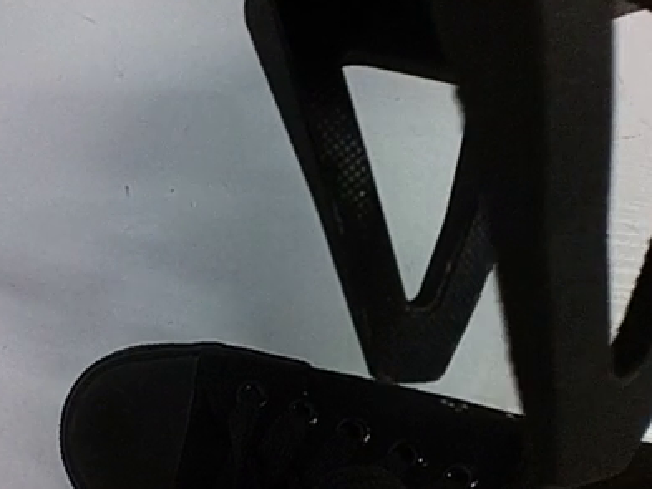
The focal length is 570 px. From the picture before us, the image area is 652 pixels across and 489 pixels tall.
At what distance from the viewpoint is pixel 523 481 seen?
5.08 inches

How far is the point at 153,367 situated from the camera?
0.582 feet

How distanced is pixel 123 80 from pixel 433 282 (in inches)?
9.88

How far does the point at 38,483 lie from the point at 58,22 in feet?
0.939

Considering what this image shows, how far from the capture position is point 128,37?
1.013ft

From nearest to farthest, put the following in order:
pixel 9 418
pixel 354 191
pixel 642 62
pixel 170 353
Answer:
1. pixel 354 191
2. pixel 170 353
3. pixel 9 418
4. pixel 642 62

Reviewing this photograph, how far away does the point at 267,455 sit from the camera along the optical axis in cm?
15.3

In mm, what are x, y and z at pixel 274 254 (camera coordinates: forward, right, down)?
(233, -21, 4)

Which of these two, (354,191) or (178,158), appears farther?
(178,158)

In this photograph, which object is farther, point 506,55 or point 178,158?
point 178,158

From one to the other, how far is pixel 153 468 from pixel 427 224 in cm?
14.0

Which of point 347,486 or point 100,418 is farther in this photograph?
point 100,418

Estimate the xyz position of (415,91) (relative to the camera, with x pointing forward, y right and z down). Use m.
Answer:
(0.259, 0.042, -0.072)

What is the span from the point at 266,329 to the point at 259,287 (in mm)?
18

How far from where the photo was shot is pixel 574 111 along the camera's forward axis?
41 mm

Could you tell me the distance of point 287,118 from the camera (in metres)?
0.096

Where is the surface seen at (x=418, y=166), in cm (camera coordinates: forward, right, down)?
(24.1, 4.0, -3.4)

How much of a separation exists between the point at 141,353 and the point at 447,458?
4.14 inches

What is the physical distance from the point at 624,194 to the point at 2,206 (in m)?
0.306

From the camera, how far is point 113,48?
0.307 m

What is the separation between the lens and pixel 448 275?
104 millimetres

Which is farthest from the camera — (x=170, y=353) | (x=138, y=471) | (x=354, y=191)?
(x=170, y=353)

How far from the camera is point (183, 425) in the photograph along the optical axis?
0.165 meters
